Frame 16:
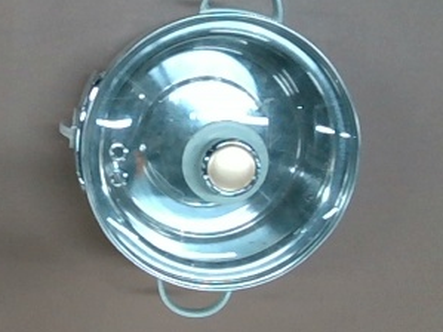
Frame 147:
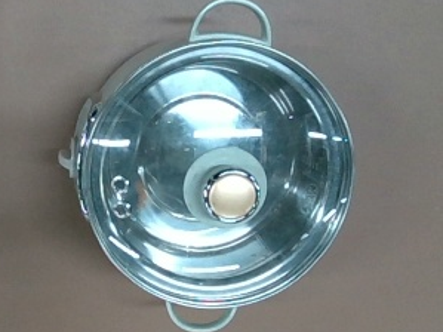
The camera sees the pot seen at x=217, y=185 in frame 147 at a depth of 17.9 inches.
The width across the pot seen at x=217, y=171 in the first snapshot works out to 9.6 inches.
